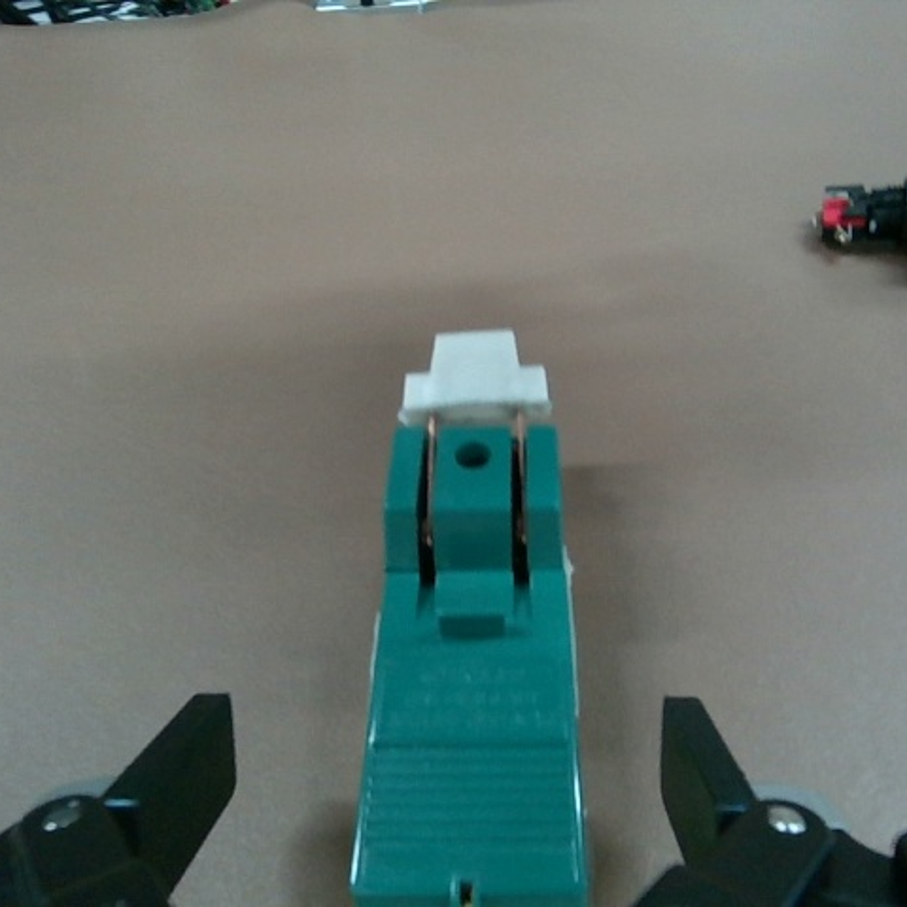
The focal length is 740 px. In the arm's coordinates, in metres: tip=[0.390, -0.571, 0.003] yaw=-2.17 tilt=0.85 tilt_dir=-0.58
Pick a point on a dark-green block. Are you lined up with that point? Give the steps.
Dark-green block: at (471, 718)
Where the gripper would land if lowered vertically: (447, 738)
Gap right in the picture ≈ 0.006 m
Gap up in the picture ≈ -0.004 m
Picture right, in the arm's axes = (cos(yaw), sin(yaw)) = (cos(-2.17), sin(-2.17)) = (-0.564, -0.826)
Picture up, in the arm's axes = (-sin(yaw), cos(yaw)) = (0.826, -0.564)
Move = gap right × picture right + gap up × picture up = 0.006 × (-0.564, -0.826) + (-0.004) × (0.826, -0.564) = (-0.007, -0.003) m
Target = tip + move = (0.390, -0.571) + (-0.007, -0.003) = (0.383, -0.574) m
Length of the move = √((-0.007)² + (-0.003)²) = 0.008 m
Lined up (within 0.02 m)? 0.008 < 0.02, so yes
